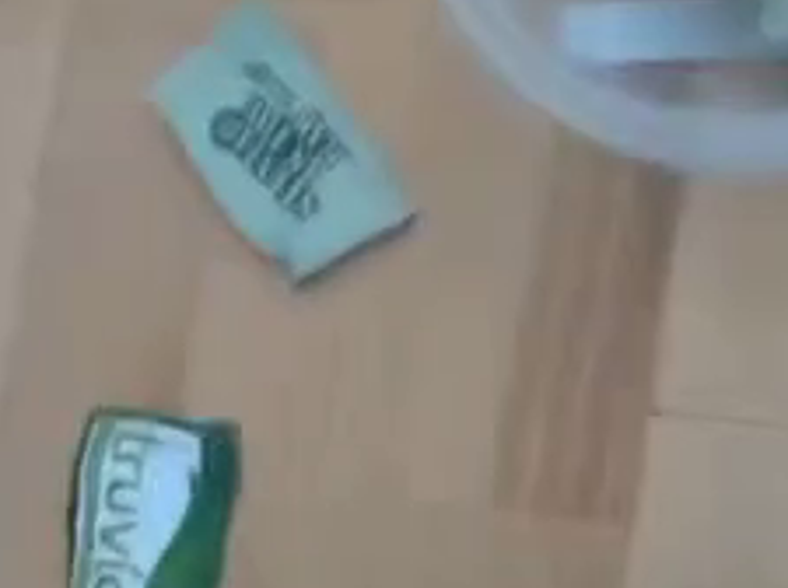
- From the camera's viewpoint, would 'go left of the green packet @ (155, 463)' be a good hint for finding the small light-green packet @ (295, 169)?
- no
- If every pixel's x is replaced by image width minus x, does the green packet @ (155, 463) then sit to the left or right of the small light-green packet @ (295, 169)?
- right
